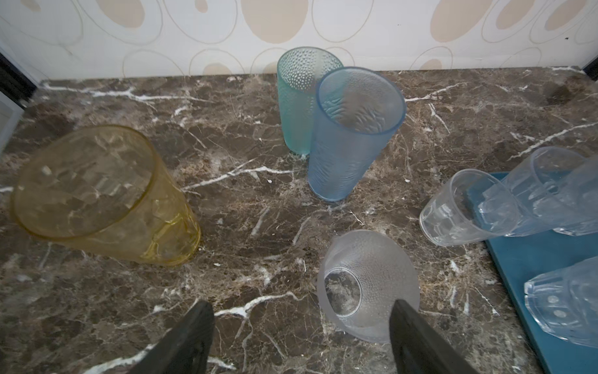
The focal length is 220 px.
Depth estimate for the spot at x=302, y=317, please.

~241 millimetres

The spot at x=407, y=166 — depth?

~346 millimetres

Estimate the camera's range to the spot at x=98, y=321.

~226 millimetres

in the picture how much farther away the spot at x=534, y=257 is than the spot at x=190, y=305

~49 millimetres

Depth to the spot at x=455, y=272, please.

~277 millimetres

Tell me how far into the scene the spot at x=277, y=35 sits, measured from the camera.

~386 millimetres

